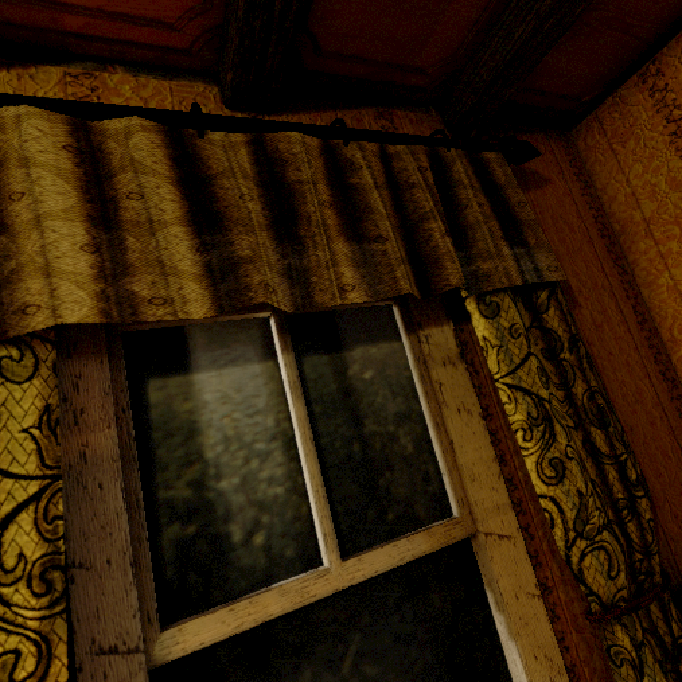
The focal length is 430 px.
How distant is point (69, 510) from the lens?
0.85 metres

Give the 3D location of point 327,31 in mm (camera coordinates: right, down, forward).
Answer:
(-39, -931, 1305)

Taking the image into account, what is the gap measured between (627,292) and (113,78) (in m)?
2.00

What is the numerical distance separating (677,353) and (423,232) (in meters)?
1.32

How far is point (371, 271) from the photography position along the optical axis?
1075mm

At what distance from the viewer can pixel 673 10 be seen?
60.2 inches

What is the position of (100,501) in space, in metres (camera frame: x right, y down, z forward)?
(-0.49, 0.33, 0.89)

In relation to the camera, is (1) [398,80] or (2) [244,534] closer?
(2) [244,534]

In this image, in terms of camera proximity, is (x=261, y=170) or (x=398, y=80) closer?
(x=261, y=170)

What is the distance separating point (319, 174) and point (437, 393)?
2.31 feet

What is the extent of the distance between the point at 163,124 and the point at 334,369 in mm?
751

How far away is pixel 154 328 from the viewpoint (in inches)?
43.6

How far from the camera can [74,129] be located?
3.02ft

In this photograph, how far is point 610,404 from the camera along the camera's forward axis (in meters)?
1.33

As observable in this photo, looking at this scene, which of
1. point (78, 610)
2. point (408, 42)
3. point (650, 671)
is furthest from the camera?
point (408, 42)

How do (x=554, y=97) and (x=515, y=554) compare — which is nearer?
(x=515, y=554)

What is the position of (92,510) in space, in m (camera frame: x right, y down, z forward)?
(-0.50, 0.34, 0.87)

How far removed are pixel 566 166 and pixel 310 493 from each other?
1.81 m

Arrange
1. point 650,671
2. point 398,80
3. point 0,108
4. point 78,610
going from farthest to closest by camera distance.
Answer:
point 398,80 > point 650,671 > point 0,108 > point 78,610

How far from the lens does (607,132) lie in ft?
6.13

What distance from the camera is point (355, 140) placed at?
49.3 inches

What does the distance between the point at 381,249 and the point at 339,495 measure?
0.65m

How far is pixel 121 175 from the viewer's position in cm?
92
